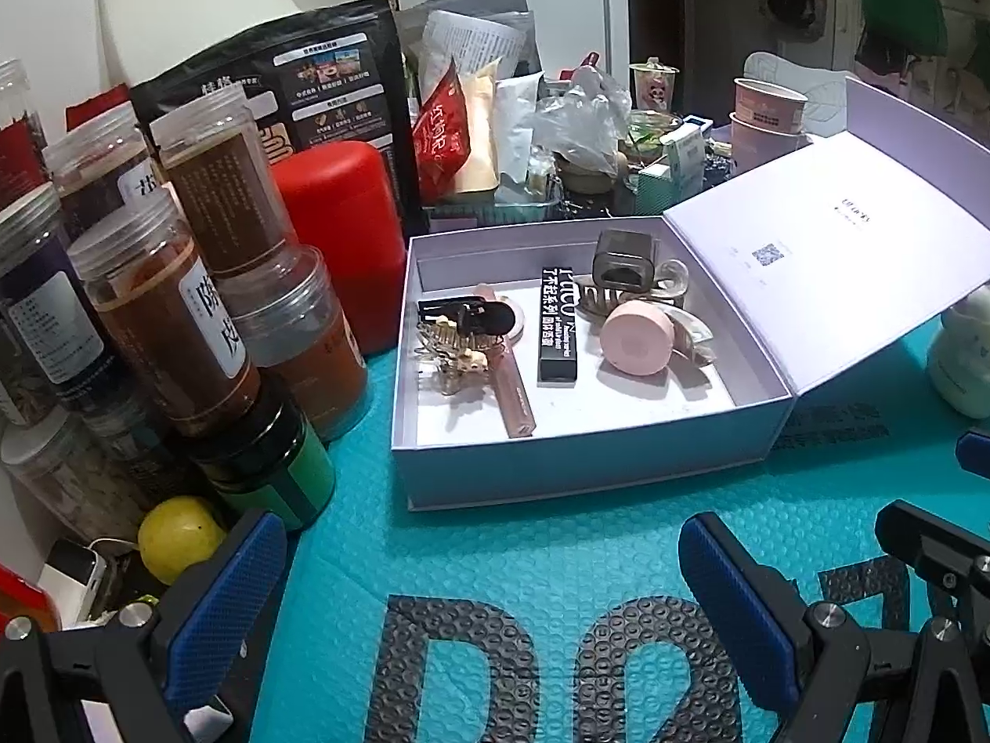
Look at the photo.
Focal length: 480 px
Question: To drag a selection box from the center of the lemon to the center of the red canister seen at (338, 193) in top-origin pixel coordinates, would the y displacement be positive or negative?
Answer: negative

Question: In pixel coordinates where y counts downward from the top row, which of the pink round compact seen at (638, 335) or the lemon has the larger y value?
Answer: the lemon

Question: Turn the photo upside down with a half-turn. Is the pink round compact then to the right or left of the lemon?
Answer: left

Question: If a line-scan sensor read this frame column by column starting from the left edge, which would it capture first, the red canister or the lemon?
Answer: the lemon

Question: In image pixels, stepping by dx = x of the red canister minus x of the pink round compact moves you which way, right or left?
Answer: left

